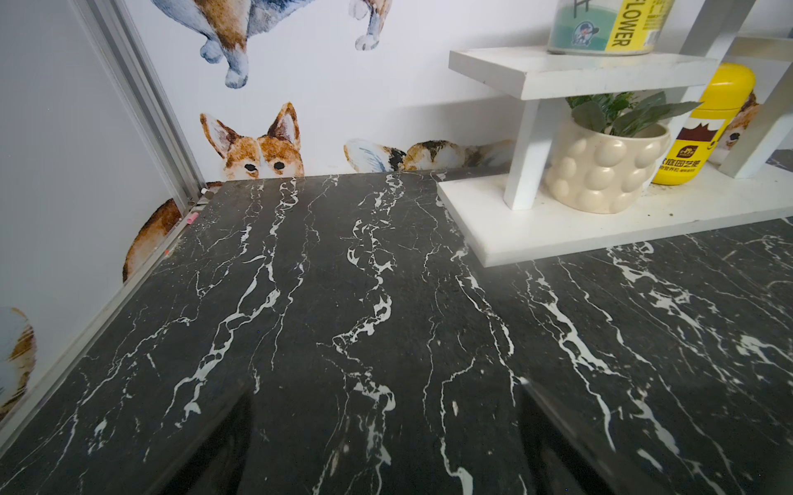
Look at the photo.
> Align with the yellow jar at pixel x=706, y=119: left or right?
Confirmed: right.
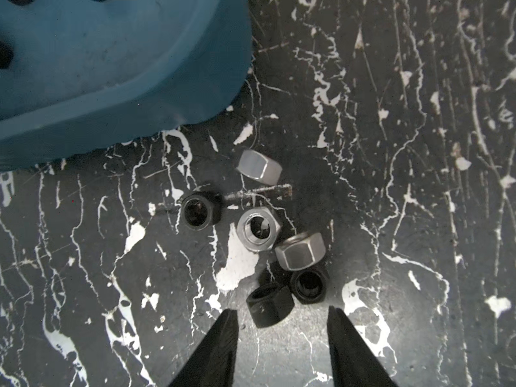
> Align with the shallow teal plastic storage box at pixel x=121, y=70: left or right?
Confirmed: left.
